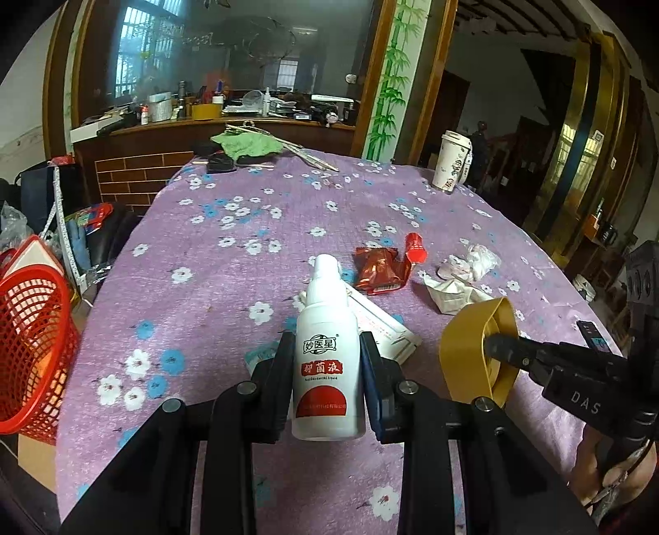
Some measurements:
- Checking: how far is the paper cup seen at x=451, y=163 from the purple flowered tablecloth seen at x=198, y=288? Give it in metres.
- Approx. 0.706 m
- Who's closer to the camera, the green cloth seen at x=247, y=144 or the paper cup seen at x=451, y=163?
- The green cloth
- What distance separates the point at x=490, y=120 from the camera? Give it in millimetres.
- Approx. 3446 mm
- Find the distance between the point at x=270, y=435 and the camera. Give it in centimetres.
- Approx. 6.4 cm
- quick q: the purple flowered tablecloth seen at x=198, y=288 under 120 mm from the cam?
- No
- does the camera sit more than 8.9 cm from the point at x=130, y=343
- Yes
